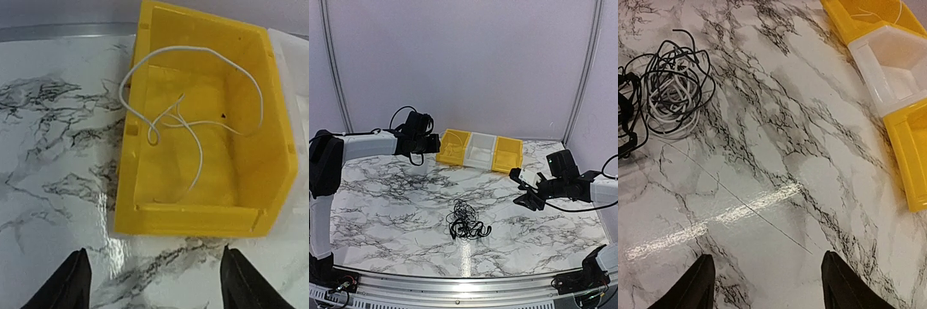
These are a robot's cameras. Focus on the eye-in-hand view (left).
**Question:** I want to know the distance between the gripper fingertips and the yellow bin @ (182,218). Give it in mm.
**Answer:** 98 mm

